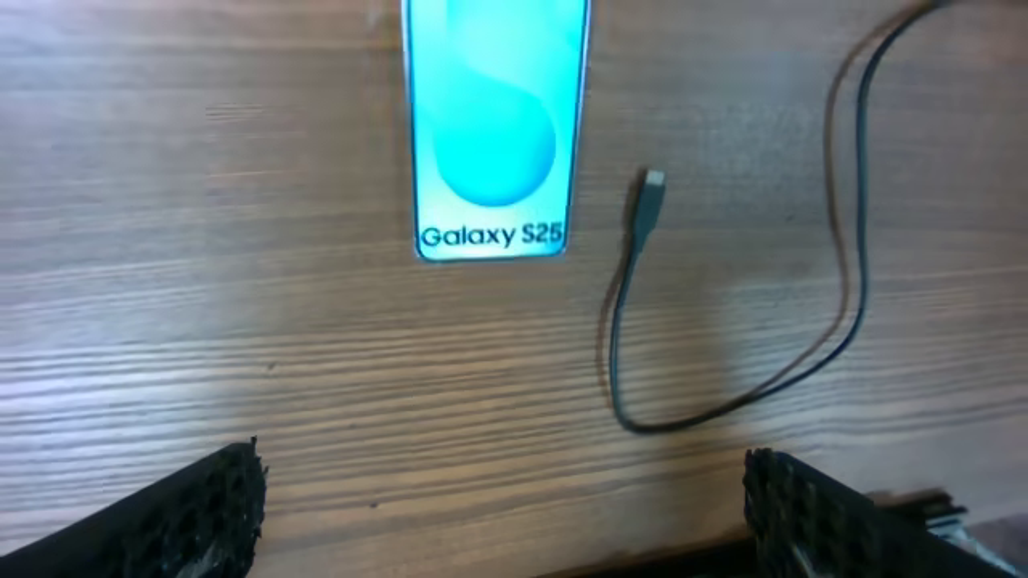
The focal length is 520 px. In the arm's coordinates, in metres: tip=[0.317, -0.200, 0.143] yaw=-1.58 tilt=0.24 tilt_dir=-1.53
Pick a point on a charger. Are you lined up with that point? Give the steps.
Charger: at (646, 211)
Spot straight below the gripper: (432, 224)
Error right in the picture: about 0.103 m
Error up in the picture: about -0.001 m
Picture right, in the arm's axes = (cos(yaw), sin(yaw)) = (cos(-1.58), sin(-1.58)) = (-0.009, -1.000)
Picture up, in the arm's axes = (-sin(yaw), cos(yaw)) = (1.000, -0.009)
Move = error right * picture right + error up * picture up = 0.103 * (-0.009, -1.000) + (-0.001) * (1.000, -0.009) = (-0.002, -0.103) m
Target = tip + move = (0.317, -0.200) + (-0.002, -0.103) = (0.315, -0.303) m
Distance to move = sqrt((-0.002)^2 + (-0.103)^2) = 0.103 m
Lined up (within 0.02 m)? 0.103 >= 0.02, so no
